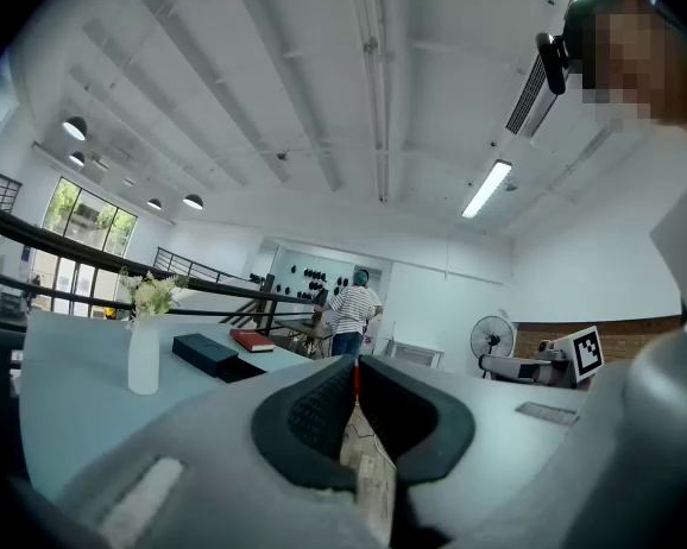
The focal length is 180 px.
Input: Between the spot at pixel (309,210) and the spot at pixel (436,257), how far is it? (in feet) Answer in JSON.
Output: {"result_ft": 10.0}
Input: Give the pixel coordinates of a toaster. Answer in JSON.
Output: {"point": null}
